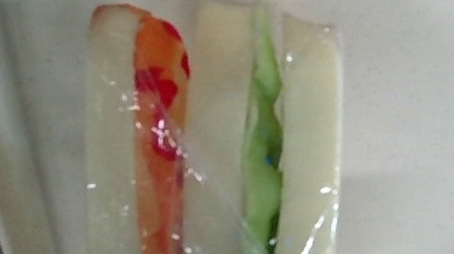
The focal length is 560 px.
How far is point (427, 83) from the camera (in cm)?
15.9
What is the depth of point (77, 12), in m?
0.137
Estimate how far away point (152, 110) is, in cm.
10.4
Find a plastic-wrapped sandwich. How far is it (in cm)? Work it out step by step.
Pixel: (214, 143)
Edges: (89, 224), (336, 224)
Size in the image = 336 − 89 = 247 px
True size ≈ 4.6 cm
Depth = focal length × true size ÷ size in the image = 560 × 4.6 ÷ 247 = 10.4 cm
